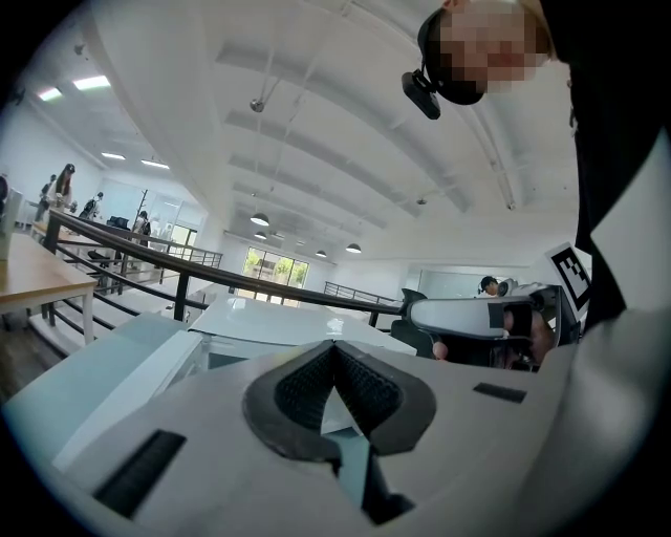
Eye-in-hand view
**Question:** Check which of the railing near 210,275 and the point at 372,264 is farther from the camera. Use a full sentence.
**Answer:** Of the two, the railing near 210,275 and the point at 372,264, the farther is the point at 372,264.

**Question:** What is the depth value of the point at 298,205 in m? Use a full sentence.
**Answer:** In this image, the depth of the point at 298,205 is roughly 5.11 m.

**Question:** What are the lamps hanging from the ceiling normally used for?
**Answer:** Lighting the room

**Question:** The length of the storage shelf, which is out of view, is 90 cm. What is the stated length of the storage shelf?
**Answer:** The stated length of the storage shelf is 90 cm.

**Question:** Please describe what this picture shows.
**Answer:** The picture shows a wide-angle view past dark gripper jaws into a bright white room with dark railings, tables, hanging lamps and several people.

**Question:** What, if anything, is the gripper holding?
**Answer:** Nothing visible

